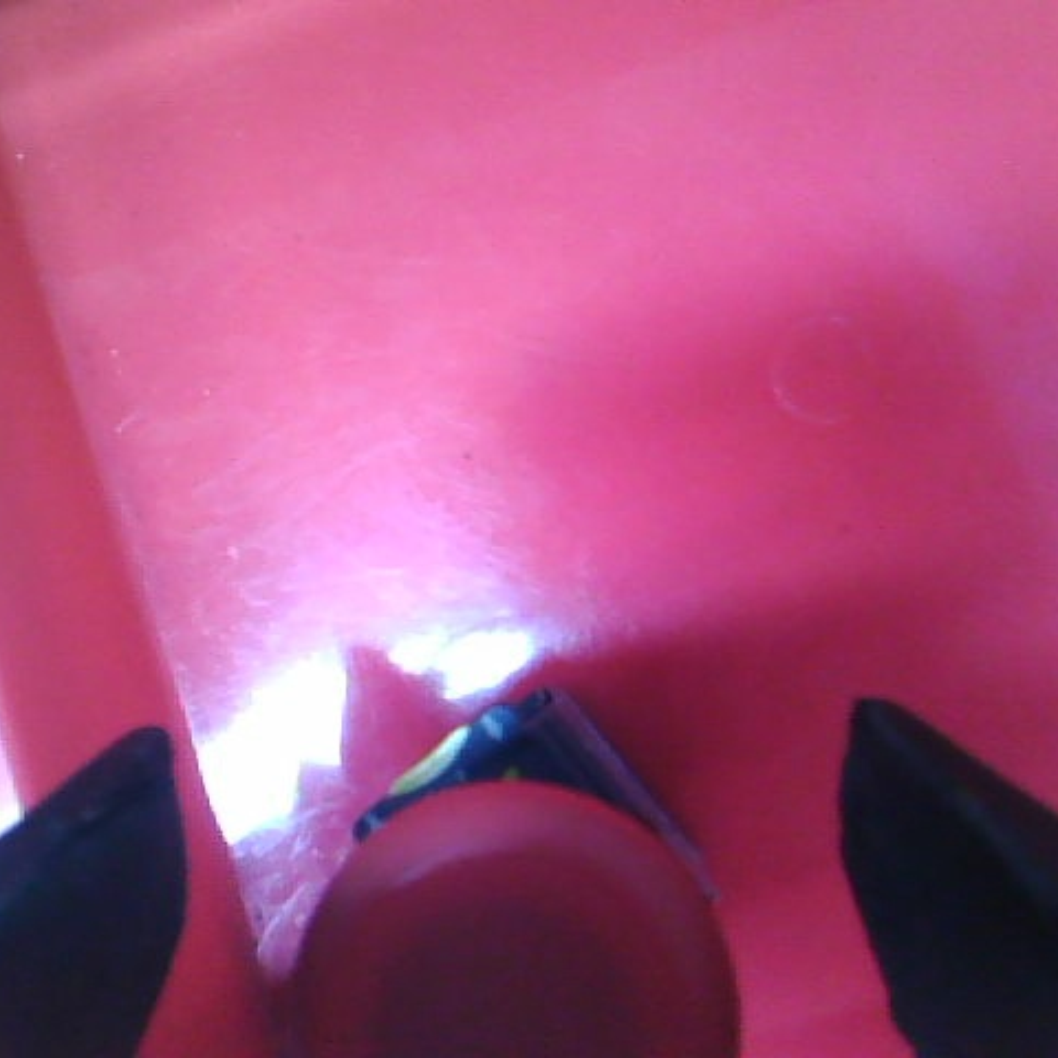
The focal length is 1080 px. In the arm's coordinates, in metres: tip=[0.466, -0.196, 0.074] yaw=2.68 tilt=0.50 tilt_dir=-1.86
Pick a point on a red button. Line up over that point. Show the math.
Red button: pixel (510, 937)
Where the gripper would land: (529, 801)
Error right in the image ≈ 0.001 m
Error up in the image ≈ -0.006 m
Image right, in the arm's axes = (cos(yaw), sin(yaw)) = (cos(2.68), sin(2.68)) = (-0.895, 0.445)
Image up, in the arm's axes = (-sin(yaw), cos(yaw)) = (-0.445, -0.895)
Move = error right × image right + error up × image up = 0.001 × (-0.895, 0.445) + (-0.006) × (-0.445, -0.895) = (0.002, 0.006) m
Target = tip + move = (0.466, -0.196) + (0.002, 0.006) = (0.468, -0.190) m
Distance to move = √(0.002² + 0.006²) = 0.006 m
Lined up to begin with (within 0.02 m)? 0.006 < 0.02, so yes
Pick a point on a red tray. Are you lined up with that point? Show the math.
Red tray: pixel (576, 333)
Where the gripper would land: (529, 801)
Error right in the image ≈ 0.005 m
Error up in the image ≈ 0.065 m
Image right, in the arm's axes = (cos(yaw), sin(yaw)) = (cos(2.68), sin(2.68)) = (-0.895, 0.445)
Image up, in the arm's axes = (-sin(yaw), cos(yaw)) = (-0.445, -0.895)
Move = error right × image right + error up × image up = 0.005 × (-0.895, 0.445) + 0.065 × (-0.445, -0.895) = (-0.033, -0.056) m
Target = tip + move = (0.466, -0.196) + (-0.033, -0.056) = (0.433, -0.252) m
Distance to move = √((-0.033)² + (-0.056)²) = 0.065 m
Lined up (within 0.02 m)? 0.065 ≥ 0.02, so no
